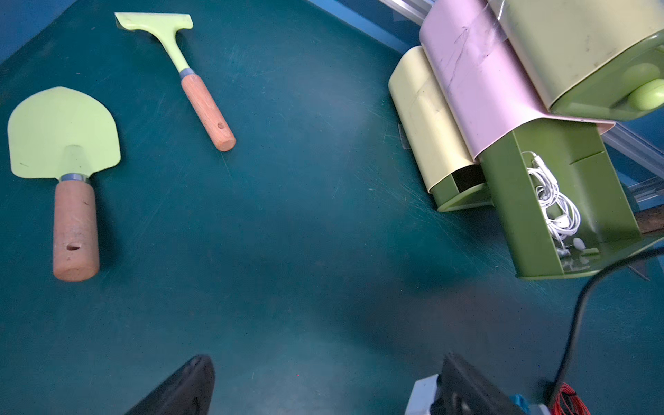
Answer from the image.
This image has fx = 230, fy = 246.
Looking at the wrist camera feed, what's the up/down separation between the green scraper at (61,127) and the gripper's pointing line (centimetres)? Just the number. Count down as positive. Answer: -6.2
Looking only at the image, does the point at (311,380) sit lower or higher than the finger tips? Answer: Lower
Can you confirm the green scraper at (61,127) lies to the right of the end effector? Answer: No
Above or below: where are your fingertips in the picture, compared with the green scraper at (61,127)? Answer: Below
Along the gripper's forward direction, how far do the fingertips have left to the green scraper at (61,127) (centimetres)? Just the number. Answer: 16.4
